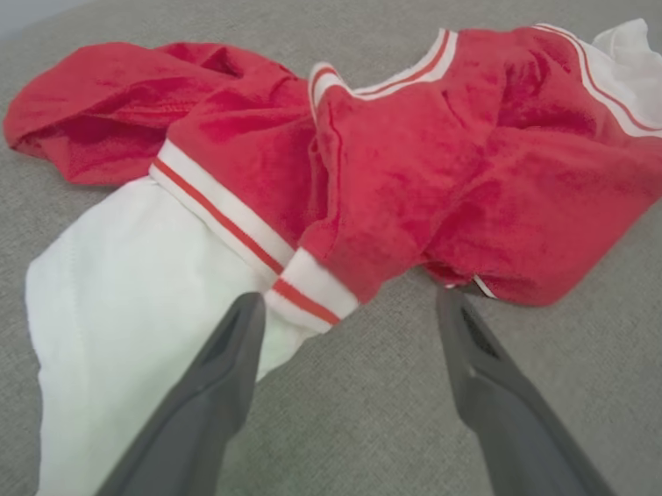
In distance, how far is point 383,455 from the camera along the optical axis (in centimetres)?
16.7

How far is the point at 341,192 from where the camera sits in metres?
0.129

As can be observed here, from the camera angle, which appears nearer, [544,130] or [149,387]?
[149,387]

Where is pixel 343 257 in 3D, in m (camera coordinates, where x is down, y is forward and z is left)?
(0.003, 0.126, -0.004)

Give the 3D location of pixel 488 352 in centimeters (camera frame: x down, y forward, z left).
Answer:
(1.9, 7.8, -2.9)

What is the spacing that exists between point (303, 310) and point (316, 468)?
7.1 cm

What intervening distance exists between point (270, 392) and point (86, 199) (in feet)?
0.421

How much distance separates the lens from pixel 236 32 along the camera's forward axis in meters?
0.284

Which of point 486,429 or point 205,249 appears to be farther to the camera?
point 205,249

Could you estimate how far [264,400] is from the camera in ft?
0.558

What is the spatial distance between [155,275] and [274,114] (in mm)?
84

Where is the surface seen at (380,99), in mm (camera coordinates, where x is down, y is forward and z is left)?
(-55, 154, -18)

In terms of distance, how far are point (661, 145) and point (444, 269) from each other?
5.82 inches

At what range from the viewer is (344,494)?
160mm

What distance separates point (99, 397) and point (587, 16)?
16.85 inches

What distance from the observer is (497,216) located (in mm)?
176

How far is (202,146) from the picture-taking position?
179 mm

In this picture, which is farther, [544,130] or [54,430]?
[544,130]

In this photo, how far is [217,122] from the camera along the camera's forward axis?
0.604 feet

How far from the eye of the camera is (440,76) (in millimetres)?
186

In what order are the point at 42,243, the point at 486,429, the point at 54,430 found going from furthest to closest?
the point at 42,243 > the point at 54,430 > the point at 486,429

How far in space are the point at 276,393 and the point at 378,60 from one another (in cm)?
21.6

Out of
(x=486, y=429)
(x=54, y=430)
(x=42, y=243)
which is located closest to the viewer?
(x=486, y=429)
